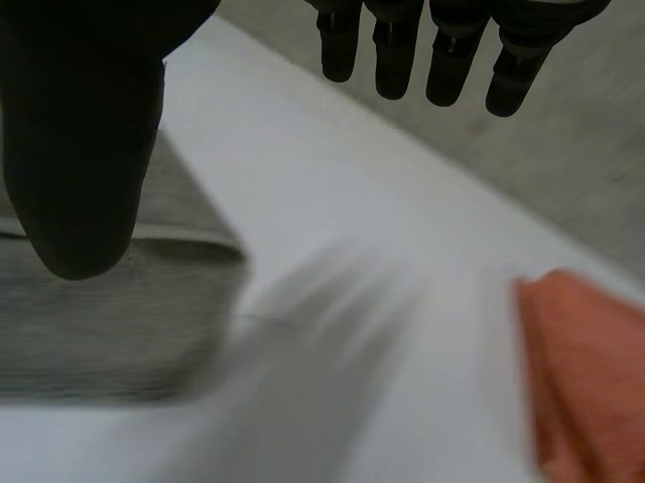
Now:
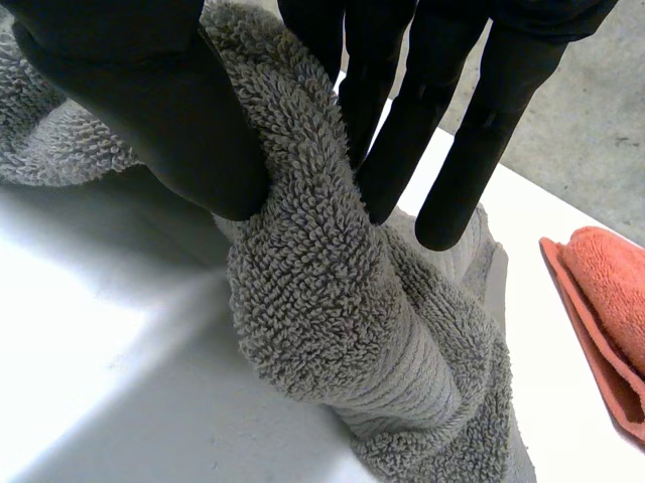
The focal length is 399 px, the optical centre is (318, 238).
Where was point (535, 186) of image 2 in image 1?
[535, 218]
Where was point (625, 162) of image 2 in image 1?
[624, 199]
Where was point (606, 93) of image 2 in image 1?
[605, 131]
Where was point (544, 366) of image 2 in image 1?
[478, 405]
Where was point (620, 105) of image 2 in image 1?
[619, 144]
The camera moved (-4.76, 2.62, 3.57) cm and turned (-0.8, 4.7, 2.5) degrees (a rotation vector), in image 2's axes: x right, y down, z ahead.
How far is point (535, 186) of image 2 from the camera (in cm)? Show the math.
In image 1: (535, 218)
Lens distortion: small
Without the rotation = (535, 218) rotated by (0.8, -4.7, -2.5) degrees = (493, 205)
Disparity in x = 493 - 535 = -42 px
Pixels from centre = 493 - 318 = 175 px
Depth = (focal length · move right - pixels from centre · move ahead) / disparity = (399 · (-4.76) - 175 · 3.57) / (-42) = (-1899.24 - 624.75) / (-42) = -2523.99 / (-42) = 60.1 cm
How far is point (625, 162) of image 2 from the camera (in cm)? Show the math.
In image 1: (624, 199)
Lens distortion: small
Without the rotation = (624, 199) rotated by (0.8, -4.7, -2.5) degrees = (573, 184)
Disparity in x = 573 - 625 = -52 px
Pixels from centre = 573 - 318 = 255 px
Depth = (focal length · move right - pixels from centre · move ahead) / disparity = (399 · (-4.76) - 255 · 3.57) / (-52) = (-1899.24 - 910.35) / (-52) = -2809.59 / (-52) = 54.0 cm
